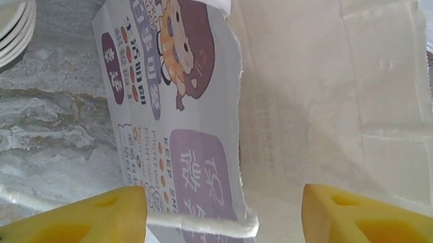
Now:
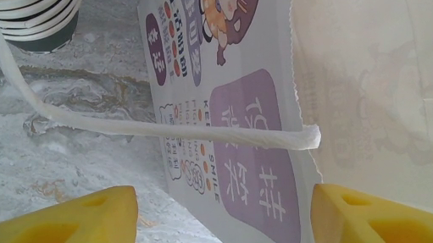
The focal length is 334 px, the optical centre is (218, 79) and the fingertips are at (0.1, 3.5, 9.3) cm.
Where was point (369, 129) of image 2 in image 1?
[315, 153]
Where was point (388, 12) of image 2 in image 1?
[335, 52]
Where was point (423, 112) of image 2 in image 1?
[361, 145]
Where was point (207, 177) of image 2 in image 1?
[167, 207]
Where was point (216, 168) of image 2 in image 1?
[177, 202]
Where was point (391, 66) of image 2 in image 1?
[337, 102]
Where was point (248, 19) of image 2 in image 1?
[204, 83]
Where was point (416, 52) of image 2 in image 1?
[356, 91]
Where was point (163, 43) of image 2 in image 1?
[121, 65]
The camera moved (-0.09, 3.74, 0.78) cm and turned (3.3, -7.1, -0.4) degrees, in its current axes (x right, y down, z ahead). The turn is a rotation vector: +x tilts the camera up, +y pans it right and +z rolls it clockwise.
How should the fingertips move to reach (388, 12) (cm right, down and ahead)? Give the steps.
Match in image 1: (335, 52)
Lens distortion: small
Without the rotation = (335, 52) rotated by (-3.3, 7.1, 0.4) degrees = (384, 71)
Parallax in y = 71 − 12 = 59 px
Pixels from centre = 71 − 79 = -8 px
Depth = (focal length × move down − pixels from centre × move ahead) ÷ parallax = (334 × 3.74 − (-8) × 0.78) ÷ 59 = (1249.16 − (-6.24)) ÷ 59 = 1255.4 ÷ 59 = 21.3 cm
Right of the camera = (x − centre x) × depth ÷ focal length = (388 − 218) × 21.3 ÷ 334 = 10.8 cm
Down from the camera = (y − centre y) × depth ÷ focal length = (12 − 79) × 21.3 ÷ 334 = -4.3 cm
Offset = (right, down, depth) − fingertips = (10.8, -4.3, 21.3) − (0.1, 3.5, 9.3) = (10.7, -7.8, 12.0) cm
Between the fingers? no
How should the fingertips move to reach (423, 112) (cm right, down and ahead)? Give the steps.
Match in image 1: (361, 145)
Lens distortion: small
Without the rotation = (361, 145) rotated by (-3.3, 7.1, 0.4) degrees = (415, 172)
Parallax in y = 172 − 112 = 60 px
Pixels from centre = 172 − 79 = 93 px
Depth = (focal length × move down − pixels from centre × move ahead) ÷ parallax = (334 × 3.74 − 93 × 0.78) ÷ 60 = (1249.16 − 72.54) ÷ 60 = 1176.62 ÷ 60 = 19.6 cm
Right of the camera = (x − centre x) × depth ÷ focal length = (423 − 218) × 19.6 ÷ 334 = 12.0 cm
Down from the camera = (y − centre y) × depth ÷ focal length = (112 − 79) × 19.6 ÷ 334 = 1.9 cm
Offset = (right, down, depth) − fingertips = (12.0, 1.9, 19.6) − (0.1, 3.5, 9.3) = (11.9, -1.6, 10.3) cm
Between the fingers? no
